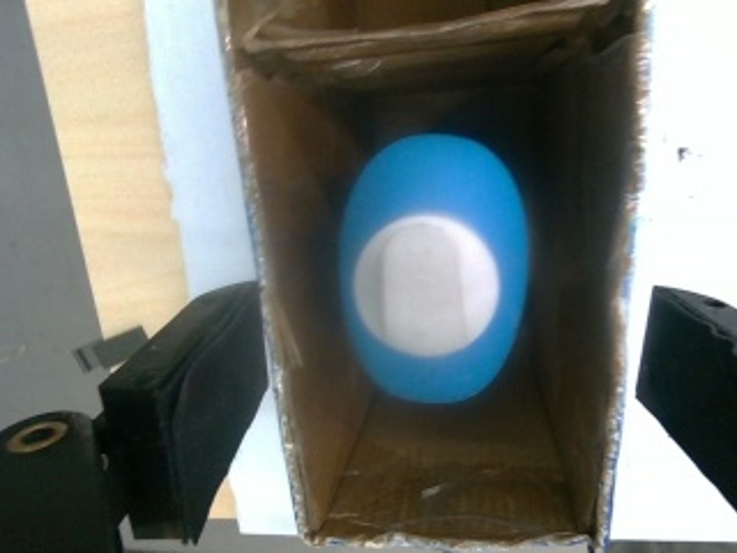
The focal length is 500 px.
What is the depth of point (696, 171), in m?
0.277
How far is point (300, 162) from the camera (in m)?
0.168
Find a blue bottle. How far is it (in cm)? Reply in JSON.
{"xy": [434, 284], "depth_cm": 10.6}
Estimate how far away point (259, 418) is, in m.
0.353
